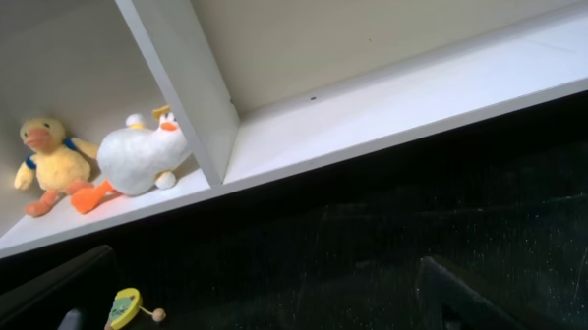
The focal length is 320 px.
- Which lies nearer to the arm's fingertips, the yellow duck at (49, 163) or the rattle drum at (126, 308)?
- The rattle drum.
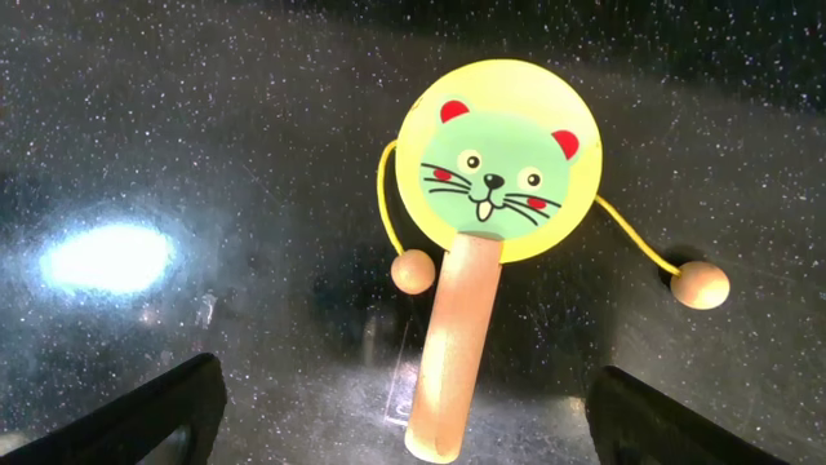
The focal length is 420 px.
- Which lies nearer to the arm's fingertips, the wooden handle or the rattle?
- The wooden handle.
